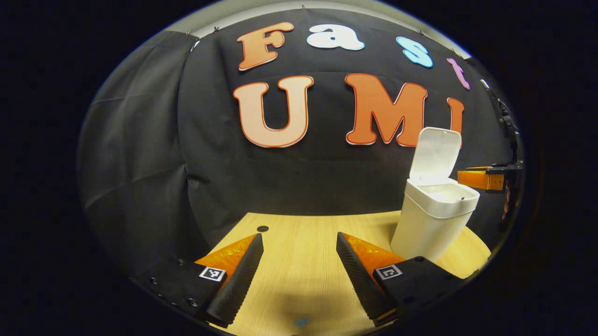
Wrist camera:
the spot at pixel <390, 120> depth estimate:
471 millimetres
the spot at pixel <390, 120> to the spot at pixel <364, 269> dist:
583 millimetres
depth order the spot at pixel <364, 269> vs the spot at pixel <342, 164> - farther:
The spot at pixel <342, 164>
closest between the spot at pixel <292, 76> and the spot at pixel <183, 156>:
The spot at pixel <292, 76>
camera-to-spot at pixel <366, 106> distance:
470 millimetres
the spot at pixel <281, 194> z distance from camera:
665 millimetres
